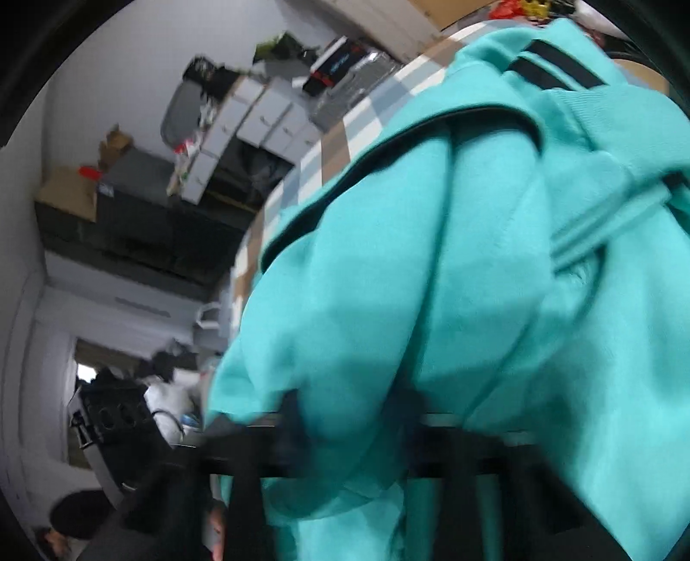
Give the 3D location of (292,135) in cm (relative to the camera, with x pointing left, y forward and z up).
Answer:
(30.8, 118.2, 84.1)

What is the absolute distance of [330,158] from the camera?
357 millimetres

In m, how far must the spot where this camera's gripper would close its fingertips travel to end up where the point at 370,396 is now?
0.041

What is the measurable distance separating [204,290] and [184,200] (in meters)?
1.032

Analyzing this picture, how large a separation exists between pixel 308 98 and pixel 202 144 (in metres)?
0.609

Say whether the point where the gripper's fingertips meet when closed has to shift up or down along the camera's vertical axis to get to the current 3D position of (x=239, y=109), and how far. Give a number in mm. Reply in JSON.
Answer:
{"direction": "up", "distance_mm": 964}

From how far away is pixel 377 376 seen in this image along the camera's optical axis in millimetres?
89

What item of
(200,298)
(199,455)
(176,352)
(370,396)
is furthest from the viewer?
(200,298)

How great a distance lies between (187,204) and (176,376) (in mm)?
1139

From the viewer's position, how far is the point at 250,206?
169.4 cm

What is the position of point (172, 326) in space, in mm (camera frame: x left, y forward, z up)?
(1925, 2394, -316)

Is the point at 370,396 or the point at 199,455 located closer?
the point at 199,455

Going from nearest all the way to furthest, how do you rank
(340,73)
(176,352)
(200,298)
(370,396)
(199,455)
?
(199,455) → (370,396) → (340,73) → (176,352) → (200,298)

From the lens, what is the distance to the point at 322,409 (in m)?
0.090

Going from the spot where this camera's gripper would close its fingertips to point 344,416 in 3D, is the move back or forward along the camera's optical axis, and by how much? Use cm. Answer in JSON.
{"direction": "back", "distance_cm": 4.0}

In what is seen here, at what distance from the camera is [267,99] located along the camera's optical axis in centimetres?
97.7

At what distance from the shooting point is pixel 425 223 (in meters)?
0.091

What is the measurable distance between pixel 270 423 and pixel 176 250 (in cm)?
210.7

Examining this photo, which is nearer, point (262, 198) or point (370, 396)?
point (370, 396)

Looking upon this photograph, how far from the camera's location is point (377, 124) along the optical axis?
0.956 ft

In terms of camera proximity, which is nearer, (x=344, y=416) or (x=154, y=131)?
(x=344, y=416)

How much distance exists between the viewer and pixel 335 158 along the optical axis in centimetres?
34.6

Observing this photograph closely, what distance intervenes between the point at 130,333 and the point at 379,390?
9.856 ft

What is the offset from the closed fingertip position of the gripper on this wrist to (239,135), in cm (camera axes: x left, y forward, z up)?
(58.2, 98.2, 87.8)

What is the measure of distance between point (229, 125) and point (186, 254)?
1.100 meters

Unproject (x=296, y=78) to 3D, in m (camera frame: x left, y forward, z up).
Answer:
(0.290, 1.042, 1.166)

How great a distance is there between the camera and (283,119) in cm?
109.0
